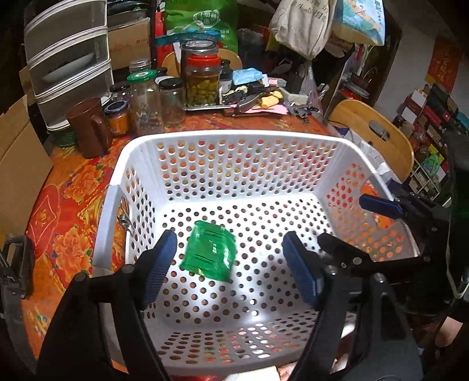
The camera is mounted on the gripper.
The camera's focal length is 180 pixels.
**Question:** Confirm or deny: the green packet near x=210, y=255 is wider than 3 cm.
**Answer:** Yep

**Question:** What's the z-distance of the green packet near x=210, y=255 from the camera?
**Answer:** 20.8 cm

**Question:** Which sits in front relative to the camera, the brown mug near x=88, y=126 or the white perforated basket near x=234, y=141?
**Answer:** The white perforated basket

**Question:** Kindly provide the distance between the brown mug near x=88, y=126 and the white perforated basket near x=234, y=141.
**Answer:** 29.7 cm

